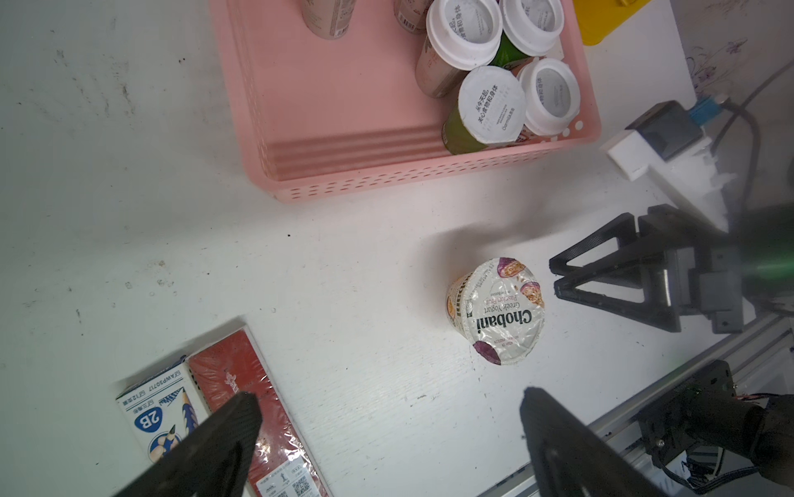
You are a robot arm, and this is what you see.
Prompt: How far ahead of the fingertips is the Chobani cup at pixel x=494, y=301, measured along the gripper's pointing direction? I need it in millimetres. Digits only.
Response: 135

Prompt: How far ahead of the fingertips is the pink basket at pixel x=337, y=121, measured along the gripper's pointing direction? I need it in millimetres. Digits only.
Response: 249

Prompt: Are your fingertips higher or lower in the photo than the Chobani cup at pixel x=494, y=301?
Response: lower

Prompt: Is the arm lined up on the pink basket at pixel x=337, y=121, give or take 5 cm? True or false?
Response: false

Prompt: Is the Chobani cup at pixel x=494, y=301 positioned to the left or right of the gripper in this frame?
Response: right

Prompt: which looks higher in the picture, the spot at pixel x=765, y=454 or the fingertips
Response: the fingertips

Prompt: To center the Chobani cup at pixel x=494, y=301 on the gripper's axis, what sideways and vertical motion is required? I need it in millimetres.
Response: right 90; down 64

